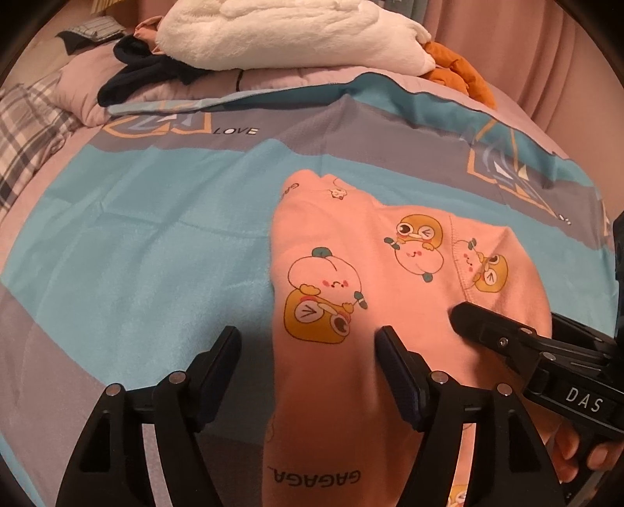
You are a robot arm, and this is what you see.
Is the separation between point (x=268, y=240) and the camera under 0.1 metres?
No.
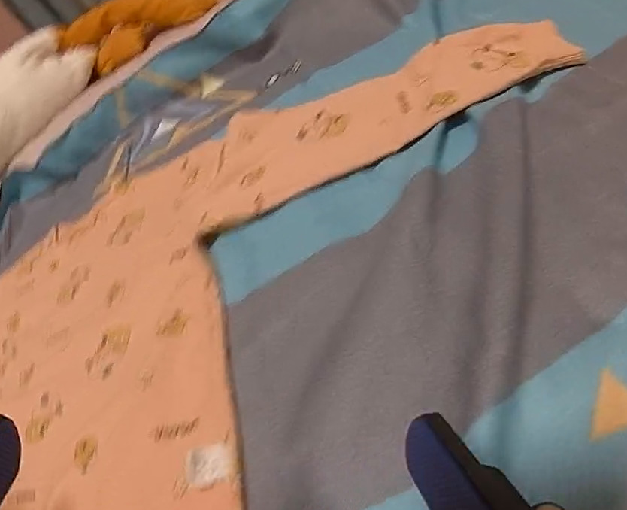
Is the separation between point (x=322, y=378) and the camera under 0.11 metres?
No.
